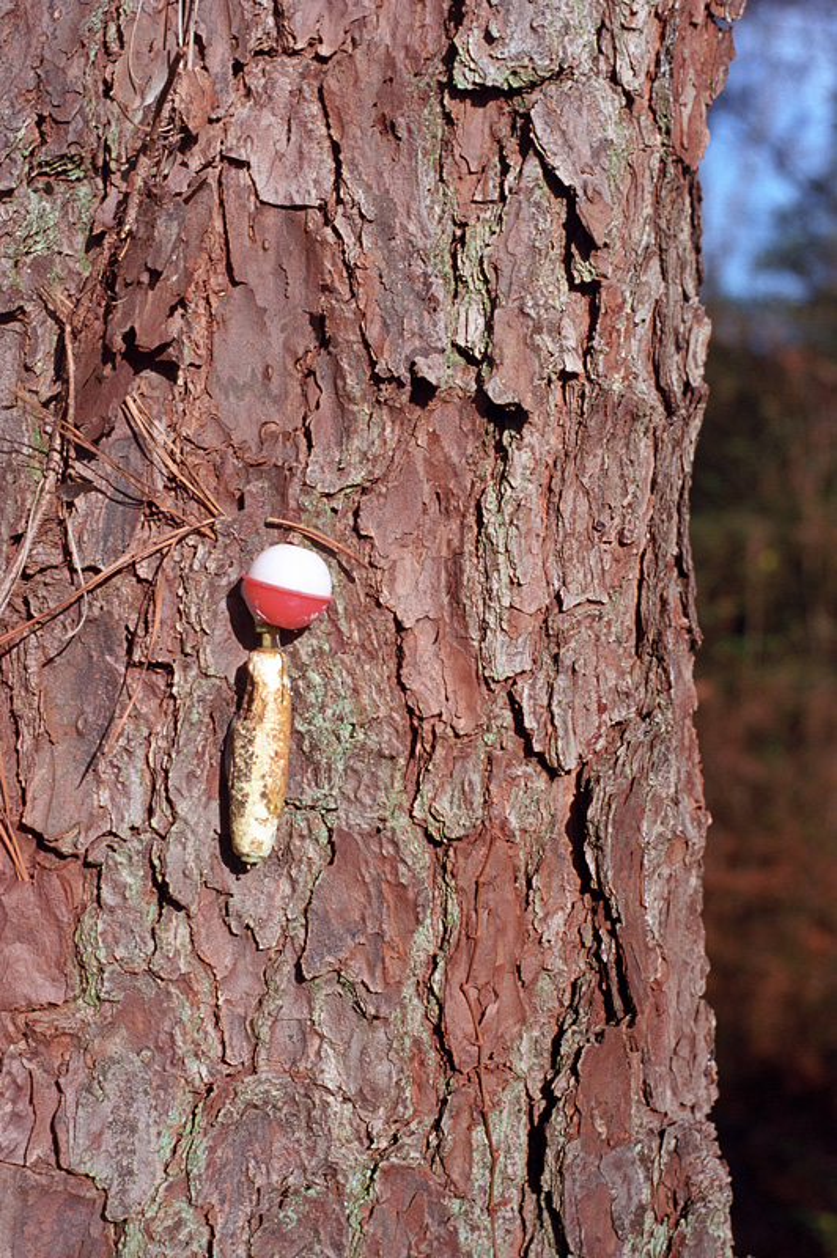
Which spans more at its longest, the fishing lure at 268,694 or the white top of bobber at 293,570? Answer: fishing lure
How far apart, point to point, are the white top of bobber at 293,570 and the fishing lure at 268,694 (cm)? Digits only. Answer: 5.0
What is the real-world size of the red bottom of bobber at 282,604 at its longest (cm)? Digits only. Answer: 2.9
